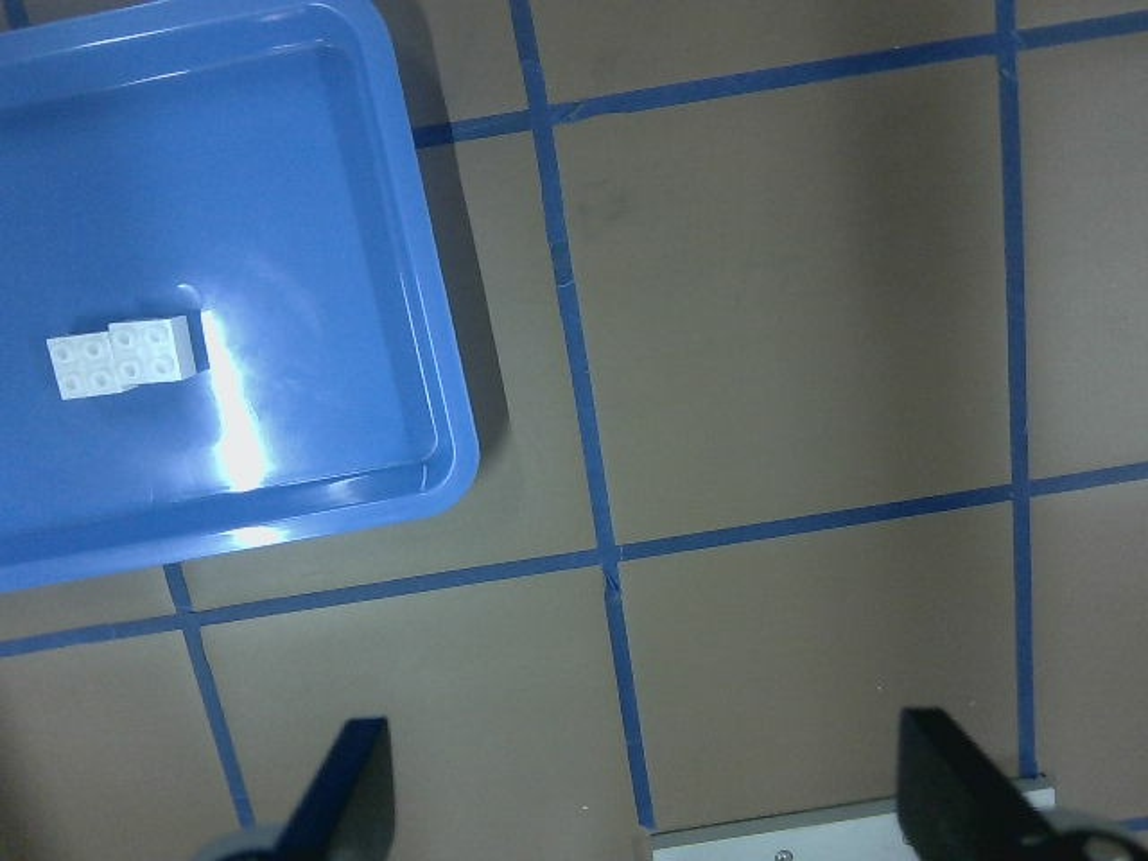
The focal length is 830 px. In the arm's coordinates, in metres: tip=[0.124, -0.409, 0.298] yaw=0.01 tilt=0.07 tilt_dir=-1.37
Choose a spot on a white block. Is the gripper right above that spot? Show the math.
White block: at (149, 348)
Spot straight below the gripper: (593, 438)
Offset right in the image ≈ -0.224 m
Offset up in the image ≈ 0.057 m
Image right, in the arm's axes = (cos(yaw), sin(yaw)) = (cos(0.01), sin(0.01)) = (1.000, 0.010)
Image up, in the arm's axes = (-sin(yaw), cos(yaw)) = (-0.010, 1.000)
Move = offset right · image right + offset up · image up = -0.224 · (1.000, 0.010) + 0.057 · (-0.010, 1.000) = (-0.225, 0.055) m
New position = tip + move = (0.124, -0.409) + (-0.225, 0.055) = (-0.101, -0.354) m
Distance to move = √((-0.225)² + 0.055²) = 0.232 m
Lined up (within 0.02 m)? 0.232 ≥ 0.02, so no
